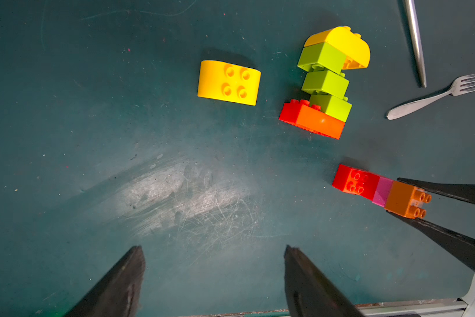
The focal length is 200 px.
The pink brick at pixel column 381, row 191 closer than 350 mm to the fingertips?
Answer:
yes
Work out how much the end effector should move sideways and vertically to point at the metal fork at pixel column 443, row 96. [millimetres] Roughly is fine.
Answer:
Just 349 mm to the right and 18 mm up.
closer to the fingers: the loose rounded yellow brick at pixel column 228, row 81 or the orange brick at pixel column 406, row 201
Answer:
The loose rounded yellow brick is nearest.
If the gripper were to line up with the red brick at pixel column 354, row 181, would it shift left or right?
Answer:
Going by the photo, right.
would 68 mm of forward travel leave the gripper short of the red brick at pixel column 354, row 181
Answer:
yes
Determine if the end effector, advanced 600 mm along its pointing direction, would still be short of the metal fork at pixel column 443, row 96.
Answer:
no
